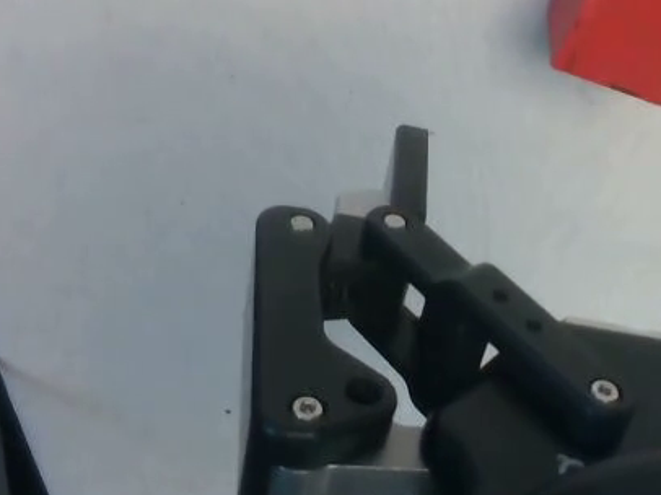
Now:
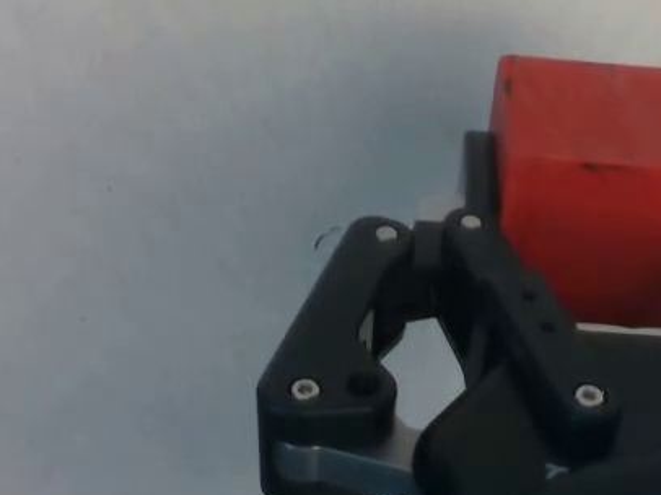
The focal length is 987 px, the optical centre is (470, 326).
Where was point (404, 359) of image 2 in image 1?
hidden
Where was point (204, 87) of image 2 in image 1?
out of view
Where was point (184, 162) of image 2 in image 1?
[305, 57]
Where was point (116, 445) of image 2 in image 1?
[187, 331]
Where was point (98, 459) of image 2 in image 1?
[167, 345]
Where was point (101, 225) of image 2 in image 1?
[217, 112]
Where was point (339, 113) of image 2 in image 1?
[452, 23]
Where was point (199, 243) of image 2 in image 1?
[302, 137]
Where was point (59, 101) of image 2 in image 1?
out of view
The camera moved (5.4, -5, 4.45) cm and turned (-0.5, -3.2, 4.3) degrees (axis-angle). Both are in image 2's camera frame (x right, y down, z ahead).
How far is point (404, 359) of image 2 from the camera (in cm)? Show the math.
Same point in image 1: hidden, so can't triangulate
Depth ≈ 44.8 cm
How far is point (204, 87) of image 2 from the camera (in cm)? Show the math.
Same point in image 1: out of view, so can't triangulate
Depth ≈ 35.7 cm
